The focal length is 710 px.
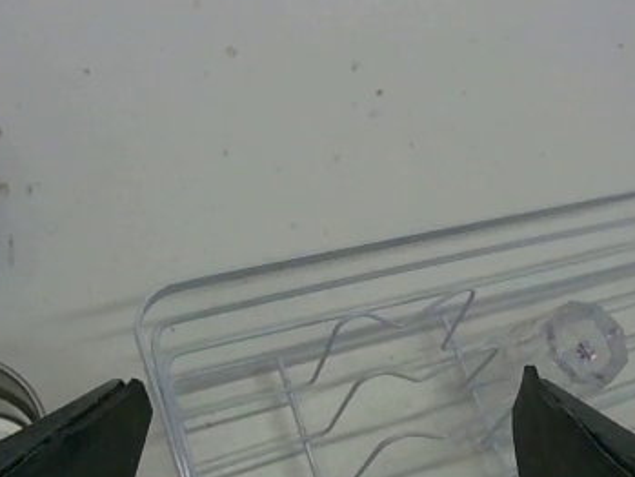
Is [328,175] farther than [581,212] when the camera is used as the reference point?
No

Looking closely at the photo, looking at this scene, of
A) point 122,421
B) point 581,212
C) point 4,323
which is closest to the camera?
point 122,421

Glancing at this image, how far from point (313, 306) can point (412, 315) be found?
64 millimetres

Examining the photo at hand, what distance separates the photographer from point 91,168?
0.44 metres

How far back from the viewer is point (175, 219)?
0.44m

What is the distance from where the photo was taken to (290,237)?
45.1 cm

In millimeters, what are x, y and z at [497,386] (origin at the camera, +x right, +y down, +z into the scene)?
(114, 94, 438)

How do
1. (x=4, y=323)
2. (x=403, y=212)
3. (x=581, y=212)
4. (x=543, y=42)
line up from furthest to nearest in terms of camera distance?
(x=543, y=42), (x=581, y=212), (x=403, y=212), (x=4, y=323)

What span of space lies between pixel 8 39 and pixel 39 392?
22.9cm

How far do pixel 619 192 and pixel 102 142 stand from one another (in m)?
0.38

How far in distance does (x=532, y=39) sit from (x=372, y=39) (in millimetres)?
144

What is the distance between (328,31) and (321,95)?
59mm

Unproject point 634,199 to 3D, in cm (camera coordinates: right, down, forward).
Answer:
(24.5, -3.0, 53.9)

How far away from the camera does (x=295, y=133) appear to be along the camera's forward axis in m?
0.49

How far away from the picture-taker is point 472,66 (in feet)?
1.84

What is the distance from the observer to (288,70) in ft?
1.68

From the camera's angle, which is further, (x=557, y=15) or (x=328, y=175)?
(x=557, y=15)

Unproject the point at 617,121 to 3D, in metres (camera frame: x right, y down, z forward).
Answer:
(0.245, -0.095, 0.575)

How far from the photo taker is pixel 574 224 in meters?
0.51

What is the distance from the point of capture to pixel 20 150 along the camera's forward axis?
0.43m

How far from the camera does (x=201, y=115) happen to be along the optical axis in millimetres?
476

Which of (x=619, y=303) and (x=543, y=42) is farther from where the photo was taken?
(x=543, y=42)
